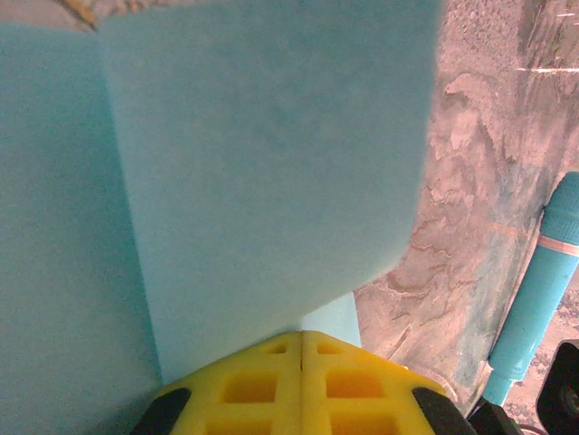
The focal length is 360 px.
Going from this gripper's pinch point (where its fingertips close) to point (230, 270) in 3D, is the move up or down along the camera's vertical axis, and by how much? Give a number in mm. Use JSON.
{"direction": "up", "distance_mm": 25}

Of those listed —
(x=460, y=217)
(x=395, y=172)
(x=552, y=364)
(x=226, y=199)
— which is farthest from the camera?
(x=460, y=217)

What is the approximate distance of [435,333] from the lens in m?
0.190

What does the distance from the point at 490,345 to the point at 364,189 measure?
0.337m

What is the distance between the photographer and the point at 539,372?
0.613m

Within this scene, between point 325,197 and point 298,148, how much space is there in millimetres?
15

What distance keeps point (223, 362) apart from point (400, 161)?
7.1 centimetres

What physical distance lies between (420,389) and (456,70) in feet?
0.324

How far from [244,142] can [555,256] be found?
0.351m

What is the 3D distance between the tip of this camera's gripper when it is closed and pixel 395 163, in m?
0.058

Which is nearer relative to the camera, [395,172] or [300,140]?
[300,140]

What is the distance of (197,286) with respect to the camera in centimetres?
6.2

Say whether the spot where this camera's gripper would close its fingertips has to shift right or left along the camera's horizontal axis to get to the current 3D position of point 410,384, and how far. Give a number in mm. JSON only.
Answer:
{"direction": "right", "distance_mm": 20}

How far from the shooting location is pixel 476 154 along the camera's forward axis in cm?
15.2

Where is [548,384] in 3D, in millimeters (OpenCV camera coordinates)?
(96, 62, 132)

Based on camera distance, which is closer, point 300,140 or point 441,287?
point 300,140

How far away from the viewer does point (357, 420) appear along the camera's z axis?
0.190 feet

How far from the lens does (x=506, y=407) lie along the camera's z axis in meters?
0.649

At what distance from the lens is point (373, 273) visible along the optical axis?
11.3 centimetres

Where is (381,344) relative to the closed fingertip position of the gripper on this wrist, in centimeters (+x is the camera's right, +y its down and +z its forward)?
(3.3, 1.4, 4.5)

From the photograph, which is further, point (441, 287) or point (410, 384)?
point (441, 287)

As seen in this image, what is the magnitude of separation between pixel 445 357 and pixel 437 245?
4.45 inches

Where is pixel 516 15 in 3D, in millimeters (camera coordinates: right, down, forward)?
(87, -79, 137)

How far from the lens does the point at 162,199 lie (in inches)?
2.08

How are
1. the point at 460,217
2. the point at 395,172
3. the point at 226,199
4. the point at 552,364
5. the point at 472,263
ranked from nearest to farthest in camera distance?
the point at 226,199 → the point at 395,172 → the point at 552,364 → the point at 460,217 → the point at 472,263

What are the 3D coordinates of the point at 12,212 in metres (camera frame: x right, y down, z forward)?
(-0.033, -0.001, 0.042)

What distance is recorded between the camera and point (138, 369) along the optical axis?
0.060 meters
